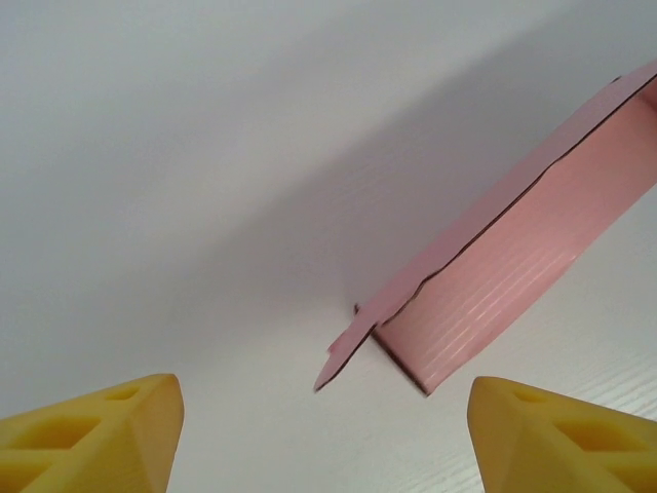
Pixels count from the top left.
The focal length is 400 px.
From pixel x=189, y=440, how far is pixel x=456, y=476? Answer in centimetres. 16.8 cm.
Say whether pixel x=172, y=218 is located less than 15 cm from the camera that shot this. No.
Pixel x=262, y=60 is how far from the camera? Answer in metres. 0.310 m.
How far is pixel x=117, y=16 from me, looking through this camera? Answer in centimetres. 32.9 cm.
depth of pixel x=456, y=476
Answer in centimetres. 24.3 cm.
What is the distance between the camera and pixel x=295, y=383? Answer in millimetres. 259 mm.
